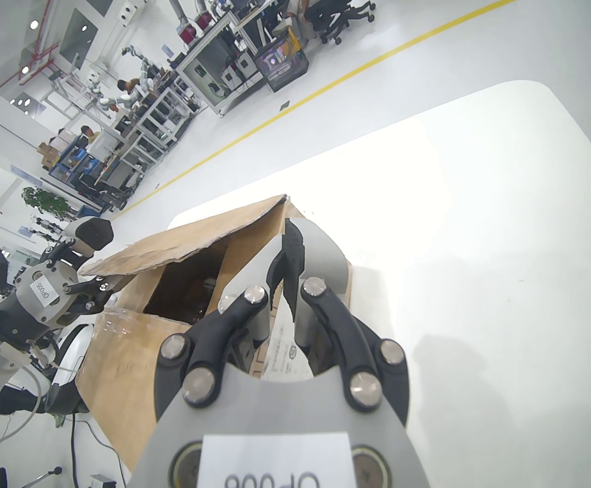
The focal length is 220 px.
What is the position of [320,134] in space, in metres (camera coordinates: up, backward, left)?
(0.776, -1.655, -0.238)

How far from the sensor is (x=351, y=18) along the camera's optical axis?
2225mm

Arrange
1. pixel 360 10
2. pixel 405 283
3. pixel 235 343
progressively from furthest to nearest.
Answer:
pixel 360 10, pixel 405 283, pixel 235 343

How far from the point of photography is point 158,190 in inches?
141.03

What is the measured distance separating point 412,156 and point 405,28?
2.239 m

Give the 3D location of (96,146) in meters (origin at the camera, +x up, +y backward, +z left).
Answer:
(1.908, -4.416, 4.030)

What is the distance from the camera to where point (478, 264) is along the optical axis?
0.223 m

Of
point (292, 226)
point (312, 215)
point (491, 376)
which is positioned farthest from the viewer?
point (312, 215)

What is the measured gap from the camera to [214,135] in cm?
321.6

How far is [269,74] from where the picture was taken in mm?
2473

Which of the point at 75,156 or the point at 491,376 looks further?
the point at 75,156

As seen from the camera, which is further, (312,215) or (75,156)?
(75,156)

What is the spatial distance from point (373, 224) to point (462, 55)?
5.460 ft

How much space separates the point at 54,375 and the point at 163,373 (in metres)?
2.388

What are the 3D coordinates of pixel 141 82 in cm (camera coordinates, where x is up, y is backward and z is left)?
(318.0, -432.5, 304.0)

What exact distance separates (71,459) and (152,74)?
609.0 cm

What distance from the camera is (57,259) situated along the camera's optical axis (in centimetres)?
25.5

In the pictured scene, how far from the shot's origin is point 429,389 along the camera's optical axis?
0.650ft

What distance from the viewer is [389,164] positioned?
356mm

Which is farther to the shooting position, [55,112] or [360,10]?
[55,112]

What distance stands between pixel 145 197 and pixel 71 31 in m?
4.281

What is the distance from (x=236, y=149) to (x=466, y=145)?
2.489 m

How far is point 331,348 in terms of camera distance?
71 mm
